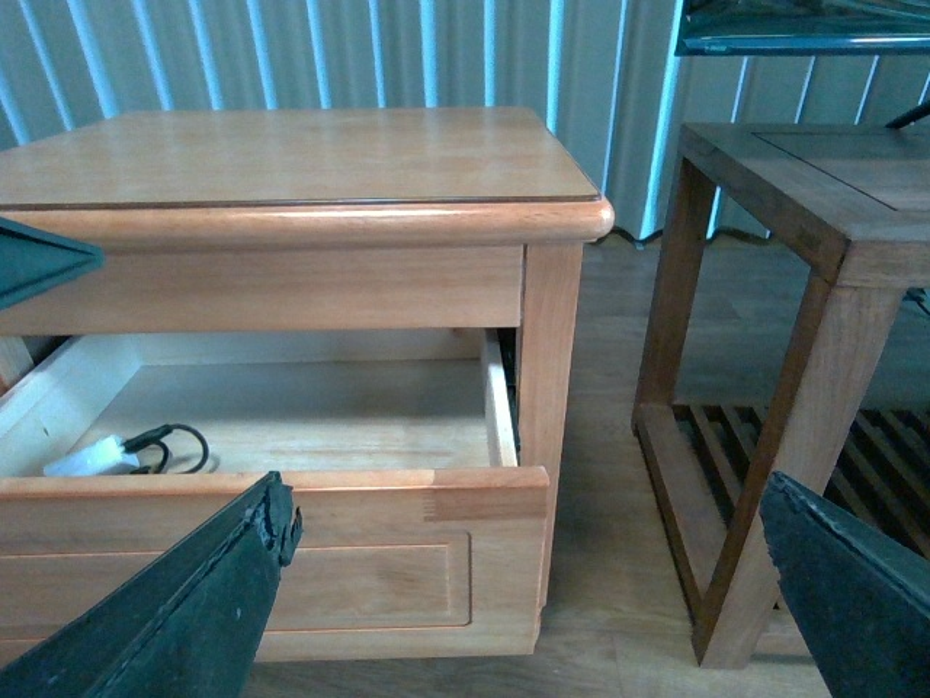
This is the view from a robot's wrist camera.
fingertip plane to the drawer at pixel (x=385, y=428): 0.31m
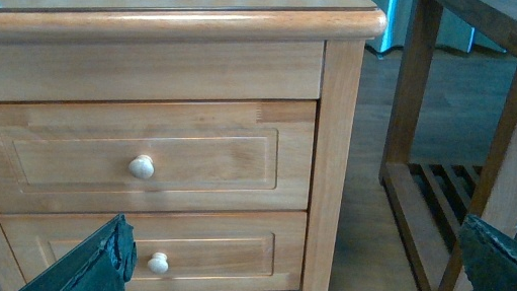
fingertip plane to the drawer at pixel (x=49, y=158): 0.29m
